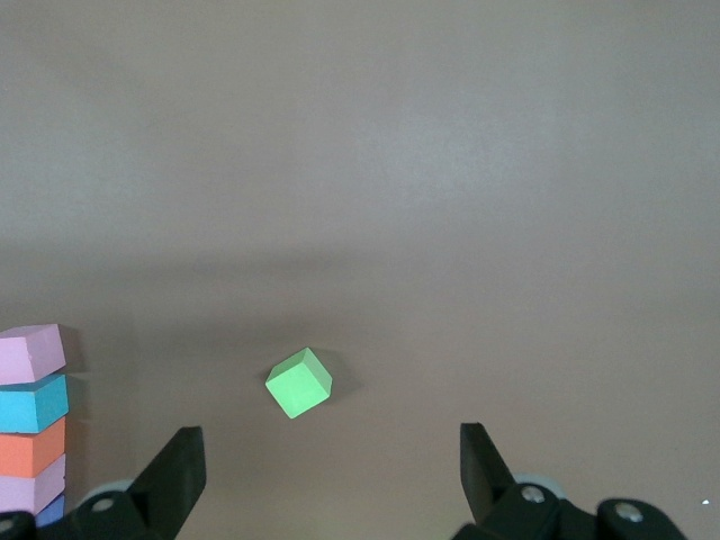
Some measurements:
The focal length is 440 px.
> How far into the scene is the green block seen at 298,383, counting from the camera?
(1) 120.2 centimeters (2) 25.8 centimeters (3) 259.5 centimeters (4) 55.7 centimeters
(4) 55.7 centimeters
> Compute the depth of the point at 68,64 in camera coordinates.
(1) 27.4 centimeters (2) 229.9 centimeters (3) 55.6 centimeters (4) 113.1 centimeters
(3) 55.6 centimeters
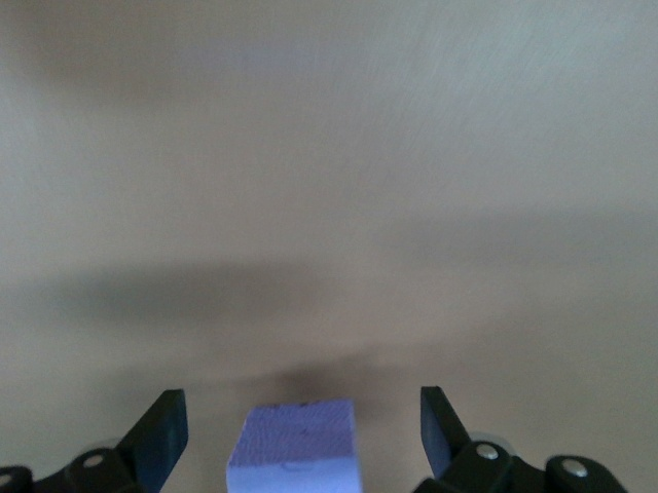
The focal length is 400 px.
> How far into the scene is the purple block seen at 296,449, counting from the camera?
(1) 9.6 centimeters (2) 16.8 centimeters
(2) 16.8 centimeters
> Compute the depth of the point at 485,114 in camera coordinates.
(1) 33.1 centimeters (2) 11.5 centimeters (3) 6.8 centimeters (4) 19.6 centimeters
(4) 19.6 centimeters
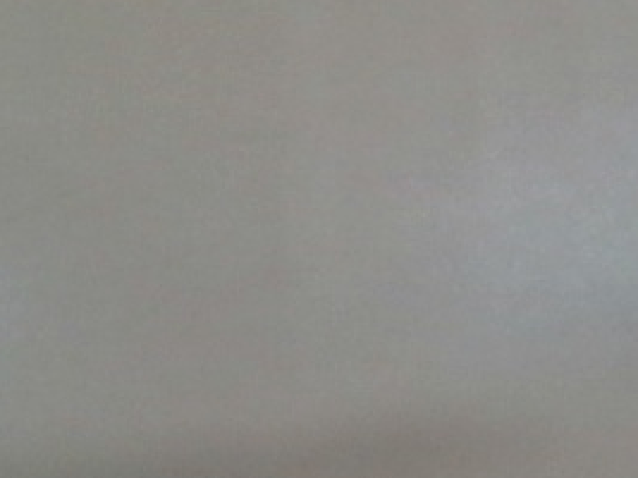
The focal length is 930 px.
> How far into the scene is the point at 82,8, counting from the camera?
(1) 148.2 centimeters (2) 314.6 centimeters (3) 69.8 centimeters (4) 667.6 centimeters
(3) 69.8 centimeters
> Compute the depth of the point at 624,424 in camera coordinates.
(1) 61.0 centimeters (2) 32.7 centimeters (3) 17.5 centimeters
(1) 61.0 centimeters
